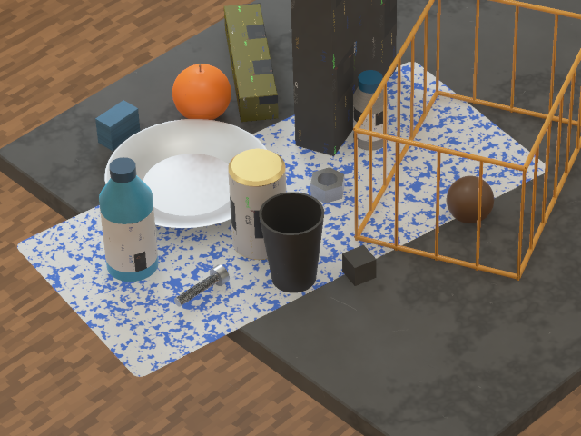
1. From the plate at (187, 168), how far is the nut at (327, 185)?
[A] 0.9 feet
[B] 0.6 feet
B
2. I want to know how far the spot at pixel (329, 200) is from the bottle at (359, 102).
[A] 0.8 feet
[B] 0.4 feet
B
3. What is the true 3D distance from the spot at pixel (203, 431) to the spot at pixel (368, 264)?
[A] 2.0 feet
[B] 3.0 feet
B
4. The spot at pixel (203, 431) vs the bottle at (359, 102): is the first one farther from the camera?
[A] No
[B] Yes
B
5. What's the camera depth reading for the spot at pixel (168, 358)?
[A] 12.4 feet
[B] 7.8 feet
B
